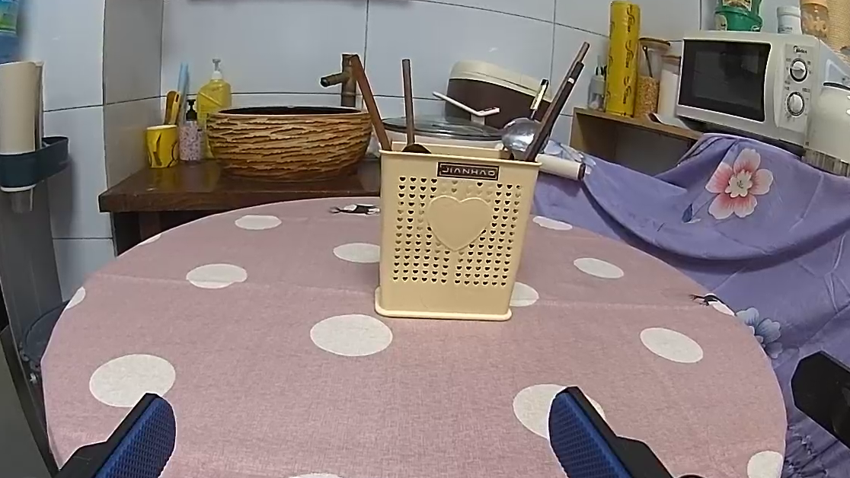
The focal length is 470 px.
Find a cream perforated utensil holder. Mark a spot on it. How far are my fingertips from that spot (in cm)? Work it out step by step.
Where the fingertips would meet: pixel (362, 381), depth ≈ 13.1 cm
Cream perforated utensil holder: pixel (455, 235), depth ≈ 40.6 cm
Forward = object depth - fingertip depth = 40.6 - 13.1 = 27.5 cm
Right of the fingertips ≈ 8.1 cm
Down from the fingertips ≈ -5.6 cm
Distance = √(forward² + right² + down²) = √(27.5² + 8.1² + (-5.6)²) = 29.2 cm
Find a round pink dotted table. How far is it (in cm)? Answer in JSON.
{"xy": [289, 371], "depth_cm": 34.8}
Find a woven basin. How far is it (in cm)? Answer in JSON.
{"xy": [289, 141], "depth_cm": 89.2}
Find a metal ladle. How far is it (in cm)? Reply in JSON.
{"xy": [518, 131], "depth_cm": 42.2}
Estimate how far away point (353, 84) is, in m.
1.193
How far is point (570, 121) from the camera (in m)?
1.382
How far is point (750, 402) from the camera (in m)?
0.291
